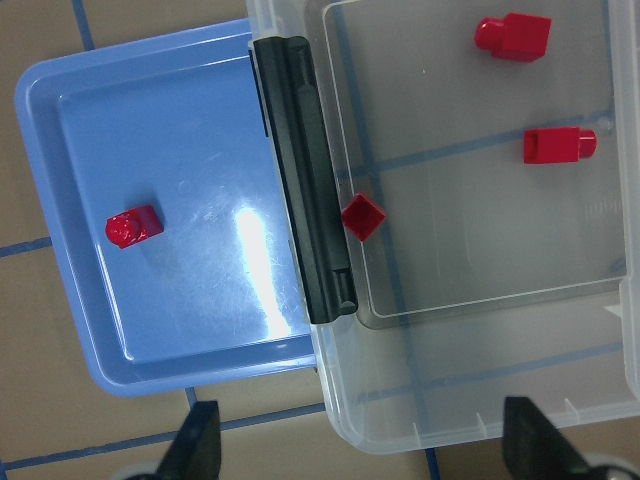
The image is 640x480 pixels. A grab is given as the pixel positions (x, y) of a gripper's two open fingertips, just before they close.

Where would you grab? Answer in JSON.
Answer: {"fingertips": [[554, 174], [557, 118]]}

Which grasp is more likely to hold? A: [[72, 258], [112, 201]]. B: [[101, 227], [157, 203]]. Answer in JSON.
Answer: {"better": "B", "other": "misses"}

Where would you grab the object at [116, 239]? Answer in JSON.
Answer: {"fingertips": [[106, 193], [164, 257]]}

